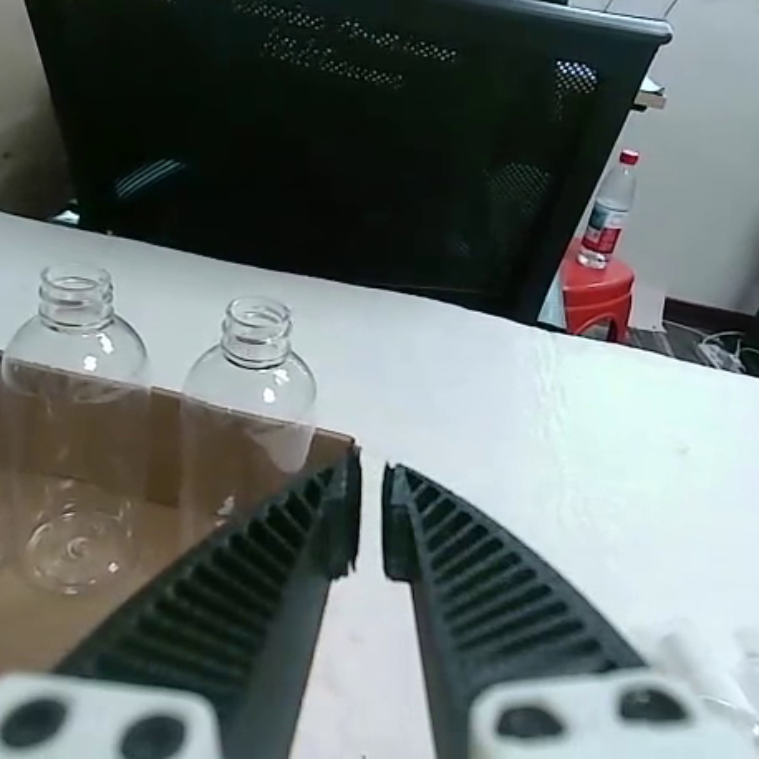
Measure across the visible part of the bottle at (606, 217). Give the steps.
Physical size ≈ 21.6 cm
Opposite edges: (589, 265), (632, 150)
Apparent size = √((632 − 589)² + (265 − 150)²) = 123 px
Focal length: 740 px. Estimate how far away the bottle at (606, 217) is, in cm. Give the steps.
Distance = focal length × physical size / apparent size = 740 × 21.6 / 123 = 130.0 cm
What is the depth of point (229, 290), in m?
0.426
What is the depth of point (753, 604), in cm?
30.3
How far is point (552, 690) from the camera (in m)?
0.077
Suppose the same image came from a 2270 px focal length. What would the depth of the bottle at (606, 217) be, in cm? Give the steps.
Distance = focal length × physical size / apparent size = 2270 × 21.6 / 123 = 398.6 cm
